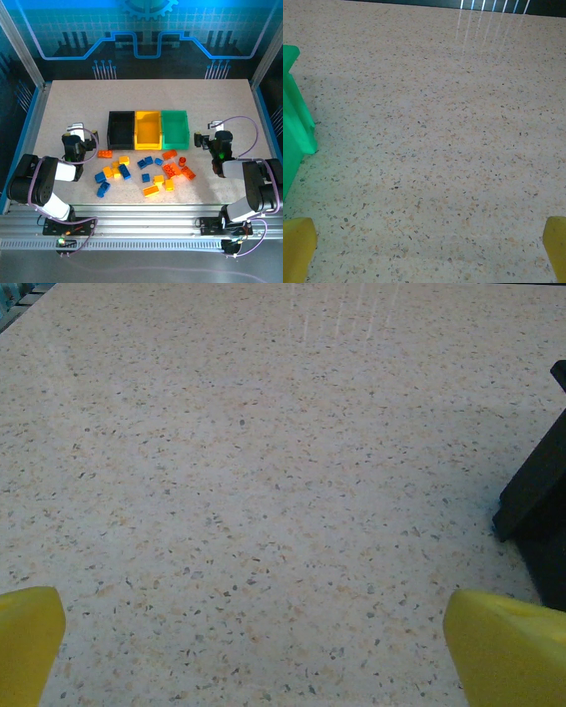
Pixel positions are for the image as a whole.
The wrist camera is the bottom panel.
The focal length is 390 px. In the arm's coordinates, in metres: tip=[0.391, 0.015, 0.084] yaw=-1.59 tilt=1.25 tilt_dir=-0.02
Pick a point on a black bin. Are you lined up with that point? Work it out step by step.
Black bin: pixel (536, 488)
Where the gripper would land if lowered vertically: (248, 694)
Error right in the image ≈ 0.120 m
Error up in the image ≈ 0.069 m
Image right, in the arm's axes = (cos(yaw), sin(yaw)) = (cos(-1.59), sin(-1.59)) = (-0.019, -1.000)
Image up, in the arm's axes = (-sin(yaw), cos(yaw)) = (1.000, -0.019)
Move = error right · image right + error up · image up = 0.120 · (-0.019, -1.000) + 0.069 · (1.000, -0.019) = (0.067, -0.121) m
Target = tip + move = (0.391, 0.015) + (0.067, -0.121) = (0.458, -0.106) m
Distance to move = √(0.067² + (-0.121)²) = 0.138 m
Lined up (within 0.02 m)? 0.138 ≥ 0.02, so no
